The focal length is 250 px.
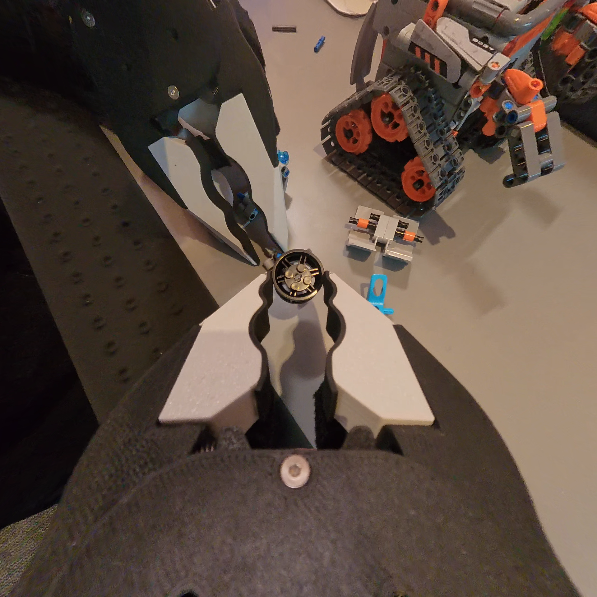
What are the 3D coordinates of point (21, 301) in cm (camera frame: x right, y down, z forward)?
(-23.4, 0.3, 21.2)

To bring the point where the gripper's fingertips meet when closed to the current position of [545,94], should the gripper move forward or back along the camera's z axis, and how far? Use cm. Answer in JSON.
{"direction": "forward", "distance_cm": 6.1}

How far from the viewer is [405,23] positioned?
0.163m

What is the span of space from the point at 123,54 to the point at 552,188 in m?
0.349

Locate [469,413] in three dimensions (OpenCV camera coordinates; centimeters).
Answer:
(4.4, 2.9, 6.4)

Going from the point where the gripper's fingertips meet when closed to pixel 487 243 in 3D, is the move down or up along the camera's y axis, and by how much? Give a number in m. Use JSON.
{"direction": "up", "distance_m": 0.033}

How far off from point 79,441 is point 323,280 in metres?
0.307

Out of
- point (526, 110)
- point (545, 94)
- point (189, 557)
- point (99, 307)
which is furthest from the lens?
point (545, 94)

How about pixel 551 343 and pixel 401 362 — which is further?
pixel 551 343

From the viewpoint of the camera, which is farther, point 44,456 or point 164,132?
point 44,456

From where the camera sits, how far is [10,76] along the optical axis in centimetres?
25.5

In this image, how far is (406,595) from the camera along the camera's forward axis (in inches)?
1.44

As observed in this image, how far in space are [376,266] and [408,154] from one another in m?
0.100

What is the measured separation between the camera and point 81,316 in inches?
6.95

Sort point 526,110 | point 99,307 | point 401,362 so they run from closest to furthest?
point 401,362 < point 526,110 < point 99,307

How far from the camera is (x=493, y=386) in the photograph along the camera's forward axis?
0.590ft

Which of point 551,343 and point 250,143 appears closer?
point 250,143

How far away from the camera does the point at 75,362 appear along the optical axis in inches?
6.56

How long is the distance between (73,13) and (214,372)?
0.600 feet

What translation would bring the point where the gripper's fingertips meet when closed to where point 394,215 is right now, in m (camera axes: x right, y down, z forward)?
(0.085, -0.059, 0.071)

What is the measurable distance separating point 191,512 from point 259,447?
12.1 centimetres

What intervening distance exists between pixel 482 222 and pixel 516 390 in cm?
14.3

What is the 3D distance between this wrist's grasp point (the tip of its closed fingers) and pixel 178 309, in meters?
0.094

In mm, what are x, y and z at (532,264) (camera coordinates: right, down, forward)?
(199, -29, 212)

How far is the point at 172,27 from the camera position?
0.398ft

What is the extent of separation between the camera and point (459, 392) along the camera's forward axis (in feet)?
0.229

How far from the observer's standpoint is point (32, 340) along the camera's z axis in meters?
0.211
